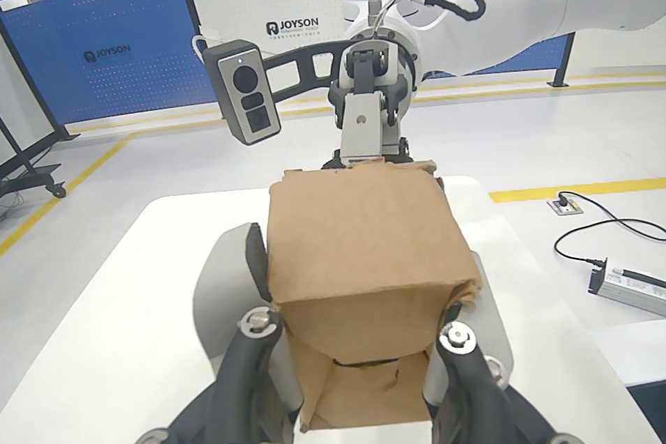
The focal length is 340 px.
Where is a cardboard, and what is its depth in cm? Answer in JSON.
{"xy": [368, 251], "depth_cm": 11.3}
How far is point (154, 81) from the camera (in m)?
2.64
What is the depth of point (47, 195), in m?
2.04
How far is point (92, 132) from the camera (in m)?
2.90
